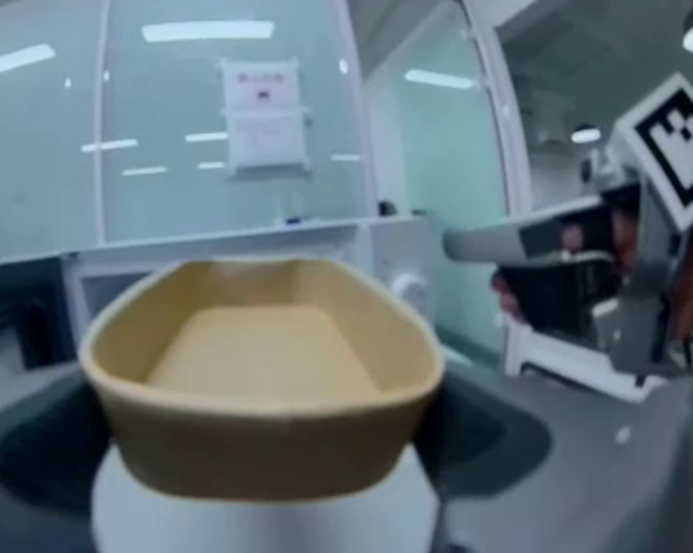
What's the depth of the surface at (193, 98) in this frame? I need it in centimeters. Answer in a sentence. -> From the lens, the surface at (193, 98) is about 85 cm away.
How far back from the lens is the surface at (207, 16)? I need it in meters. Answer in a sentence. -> Seen from the camera, the surface at (207, 16) lies at a depth of 0.80 m.
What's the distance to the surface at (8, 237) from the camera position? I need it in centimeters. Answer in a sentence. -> The surface at (8, 237) is at a depth of 62 cm.
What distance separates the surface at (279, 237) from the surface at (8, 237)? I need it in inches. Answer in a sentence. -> The Euclidean distance from the surface at (279, 237) to the surface at (8, 237) measures 50 in.
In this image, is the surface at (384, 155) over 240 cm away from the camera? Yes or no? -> No.
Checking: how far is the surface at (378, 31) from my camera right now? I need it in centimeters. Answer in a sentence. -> The estimated depth of the surface at (378, 31) from the camera is 138 cm.
